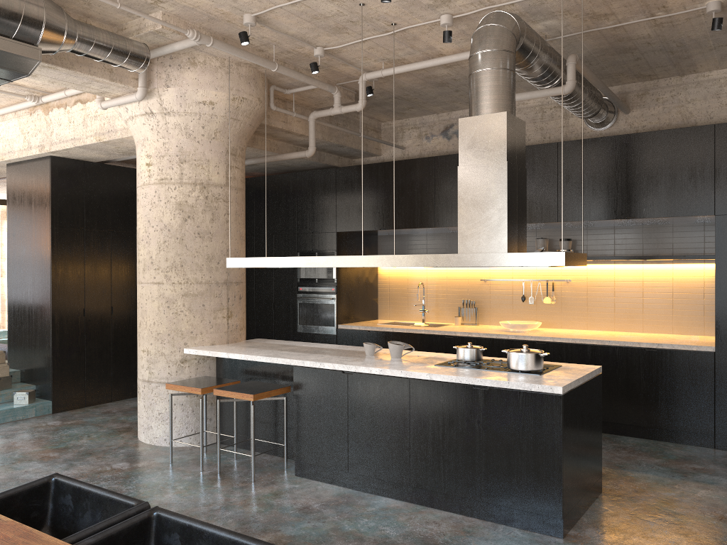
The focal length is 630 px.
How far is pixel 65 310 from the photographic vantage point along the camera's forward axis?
7.49 metres

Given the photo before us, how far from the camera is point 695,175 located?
19.4 ft

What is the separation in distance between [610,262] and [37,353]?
6.84 metres

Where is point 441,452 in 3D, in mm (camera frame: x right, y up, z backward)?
(544, -1247, -4363)

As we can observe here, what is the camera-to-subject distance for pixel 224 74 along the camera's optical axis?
5890mm

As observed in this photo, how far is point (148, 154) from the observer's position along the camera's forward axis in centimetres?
605

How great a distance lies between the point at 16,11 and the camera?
162 inches

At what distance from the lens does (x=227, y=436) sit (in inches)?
237

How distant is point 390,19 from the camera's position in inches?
210

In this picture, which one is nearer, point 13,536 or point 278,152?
point 13,536

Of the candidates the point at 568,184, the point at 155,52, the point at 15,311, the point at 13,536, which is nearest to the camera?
the point at 13,536

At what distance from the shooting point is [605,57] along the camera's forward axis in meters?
6.31

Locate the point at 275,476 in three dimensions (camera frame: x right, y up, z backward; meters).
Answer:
(-0.71, -1.66, -5.11)

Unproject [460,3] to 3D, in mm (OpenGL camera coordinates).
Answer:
(772, 2141, -5016)

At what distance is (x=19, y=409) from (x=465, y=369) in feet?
17.3

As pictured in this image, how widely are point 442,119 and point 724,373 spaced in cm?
464

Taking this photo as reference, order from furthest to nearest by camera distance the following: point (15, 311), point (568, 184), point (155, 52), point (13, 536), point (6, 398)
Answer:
point (15, 311) > point (6, 398) > point (568, 184) > point (155, 52) > point (13, 536)

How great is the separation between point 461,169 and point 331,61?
8.23 feet

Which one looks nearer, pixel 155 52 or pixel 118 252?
pixel 155 52

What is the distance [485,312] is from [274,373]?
3.49 meters

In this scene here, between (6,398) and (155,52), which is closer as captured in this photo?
(155,52)

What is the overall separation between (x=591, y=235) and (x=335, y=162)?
366 cm

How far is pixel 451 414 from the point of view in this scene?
4.32 meters
